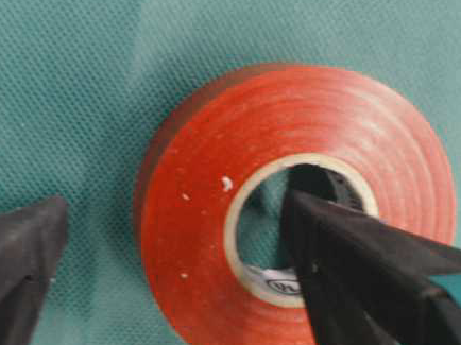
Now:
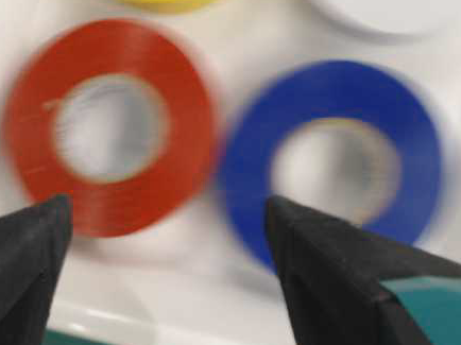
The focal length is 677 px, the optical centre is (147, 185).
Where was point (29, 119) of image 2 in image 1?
out of view
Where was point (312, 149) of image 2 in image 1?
out of view
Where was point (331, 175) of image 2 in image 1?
out of view
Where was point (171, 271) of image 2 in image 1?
out of view
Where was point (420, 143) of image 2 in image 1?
out of view
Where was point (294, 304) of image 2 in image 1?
on the gripper
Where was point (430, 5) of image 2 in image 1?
out of view
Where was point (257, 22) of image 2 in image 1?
out of view
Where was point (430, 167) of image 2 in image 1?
out of view
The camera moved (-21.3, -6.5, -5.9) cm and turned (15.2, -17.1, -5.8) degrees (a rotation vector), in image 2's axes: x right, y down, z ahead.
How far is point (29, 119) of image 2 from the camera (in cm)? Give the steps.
Same point in image 1: out of view, so can't triangulate
Depth by eye ≈ 23.8 cm
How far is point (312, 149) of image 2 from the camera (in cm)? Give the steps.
Same point in image 1: out of view, so can't triangulate
Depth by eye ≈ 22.9 cm
